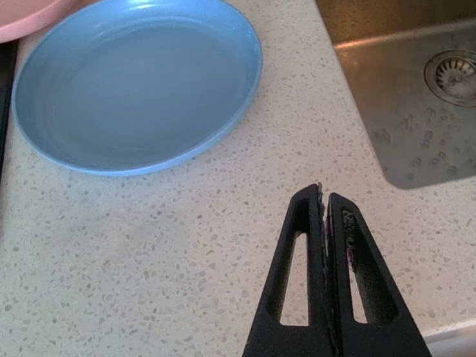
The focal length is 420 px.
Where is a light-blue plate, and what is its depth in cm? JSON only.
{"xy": [133, 92], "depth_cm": 34.6}
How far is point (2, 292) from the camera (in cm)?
27.4
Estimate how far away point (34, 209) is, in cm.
30.1
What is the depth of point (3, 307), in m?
0.269
